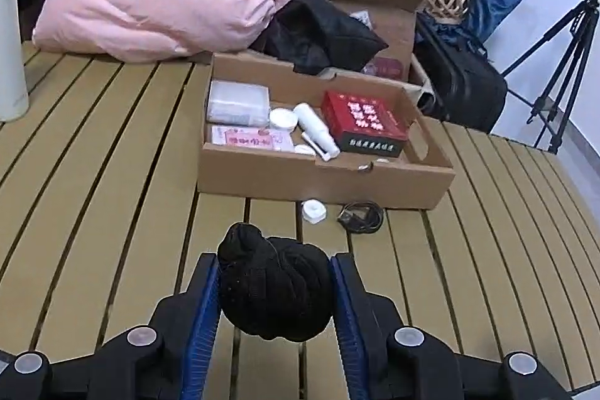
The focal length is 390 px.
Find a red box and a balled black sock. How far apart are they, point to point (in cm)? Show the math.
Red box: at (365, 120), depth ≈ 54.8 cm
Balled black sock: at (274, 293), depth ≈ 10.6 cm
Difference across the image ≈ 16.8 cm
Depth difference = 54.8 − 10.6 = 44.2 cm
Distance = √(difference across the image² + depth difference²) = √(16.8² + 44.2²) = 47.3 cm
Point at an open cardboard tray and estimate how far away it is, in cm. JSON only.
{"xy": [321, 174], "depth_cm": 41.9}
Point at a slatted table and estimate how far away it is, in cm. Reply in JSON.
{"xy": [58, 205], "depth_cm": 36.6}
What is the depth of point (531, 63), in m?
1.162
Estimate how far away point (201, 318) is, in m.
0.088
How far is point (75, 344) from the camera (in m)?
0.268
